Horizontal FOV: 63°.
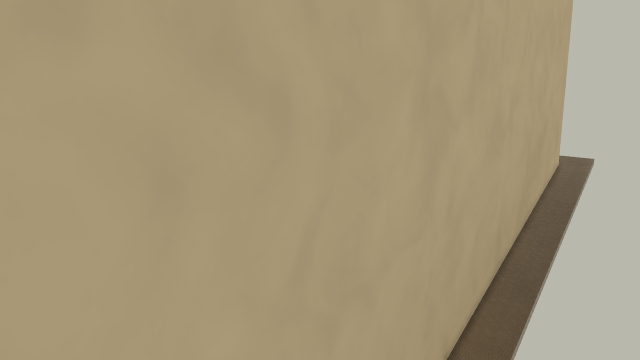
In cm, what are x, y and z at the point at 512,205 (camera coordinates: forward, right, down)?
(301.5, 111.1, 14.7)

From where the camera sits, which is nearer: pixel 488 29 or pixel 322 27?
pixel 322 27

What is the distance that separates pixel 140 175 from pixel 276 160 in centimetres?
33.1

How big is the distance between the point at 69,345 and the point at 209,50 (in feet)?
1.601

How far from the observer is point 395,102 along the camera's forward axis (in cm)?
149.0

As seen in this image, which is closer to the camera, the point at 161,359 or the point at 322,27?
the point at 161,359

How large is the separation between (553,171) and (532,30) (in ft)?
5.429

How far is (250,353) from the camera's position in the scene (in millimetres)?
1061

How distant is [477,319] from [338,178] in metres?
1.592

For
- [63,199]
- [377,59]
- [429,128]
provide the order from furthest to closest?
[429,128] > [377,59] > [63,199]

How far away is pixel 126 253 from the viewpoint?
77.0 cm

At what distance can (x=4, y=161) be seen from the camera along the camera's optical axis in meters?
0.607

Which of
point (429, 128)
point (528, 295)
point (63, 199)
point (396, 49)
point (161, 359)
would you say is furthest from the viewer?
point (528, 295)

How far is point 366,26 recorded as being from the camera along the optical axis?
1290 mm

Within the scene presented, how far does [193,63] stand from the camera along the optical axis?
0.832 metres

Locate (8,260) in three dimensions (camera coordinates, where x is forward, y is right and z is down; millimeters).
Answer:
(626, -373, 96)

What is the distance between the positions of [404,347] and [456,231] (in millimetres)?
569

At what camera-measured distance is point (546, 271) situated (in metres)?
2.865

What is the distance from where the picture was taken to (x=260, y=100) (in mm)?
983

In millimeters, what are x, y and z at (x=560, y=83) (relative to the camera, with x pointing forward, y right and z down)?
(3885, 1788, -717)

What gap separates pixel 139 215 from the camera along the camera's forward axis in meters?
0.781

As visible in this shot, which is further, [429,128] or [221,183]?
[429,128]

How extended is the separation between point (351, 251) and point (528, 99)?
6.812 feet
